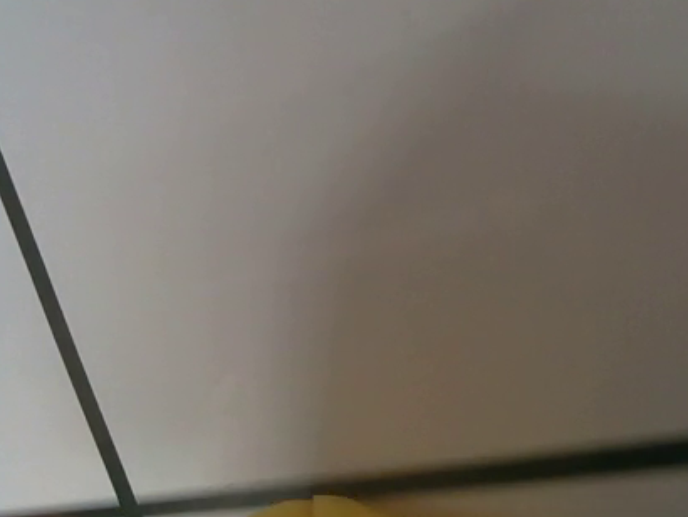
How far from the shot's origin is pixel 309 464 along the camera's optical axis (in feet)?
0.30

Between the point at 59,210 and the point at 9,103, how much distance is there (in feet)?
0.06

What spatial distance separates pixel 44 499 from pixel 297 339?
2.50 inches

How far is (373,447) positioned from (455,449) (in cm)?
1.1

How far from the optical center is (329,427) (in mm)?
89

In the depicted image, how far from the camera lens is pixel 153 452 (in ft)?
0.33

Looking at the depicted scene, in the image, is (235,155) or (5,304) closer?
(235,155)

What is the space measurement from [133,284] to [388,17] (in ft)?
0.17

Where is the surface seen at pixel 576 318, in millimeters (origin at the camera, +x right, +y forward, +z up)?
(25, 74, -7)

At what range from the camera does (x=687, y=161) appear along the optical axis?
2.65 inches

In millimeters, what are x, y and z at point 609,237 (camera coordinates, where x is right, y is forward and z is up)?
(28, 71, 2)

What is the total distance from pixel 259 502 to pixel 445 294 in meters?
0.04

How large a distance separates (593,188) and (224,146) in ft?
0.15

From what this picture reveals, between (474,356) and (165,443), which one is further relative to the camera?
(165,443)

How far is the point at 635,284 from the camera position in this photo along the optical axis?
0.07m

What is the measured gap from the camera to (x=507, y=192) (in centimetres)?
7.4

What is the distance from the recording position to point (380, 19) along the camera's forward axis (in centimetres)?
7.5

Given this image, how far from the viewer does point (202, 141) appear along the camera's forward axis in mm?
87

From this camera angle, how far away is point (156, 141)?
0.09 m

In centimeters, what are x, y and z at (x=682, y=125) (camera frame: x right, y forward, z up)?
(3.3, 6.7, 1.3)
